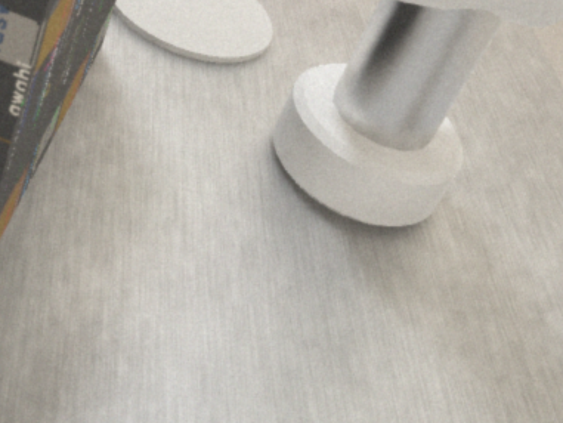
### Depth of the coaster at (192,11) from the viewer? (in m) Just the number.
0.551

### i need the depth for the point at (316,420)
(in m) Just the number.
0.373

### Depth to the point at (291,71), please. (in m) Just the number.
0.553

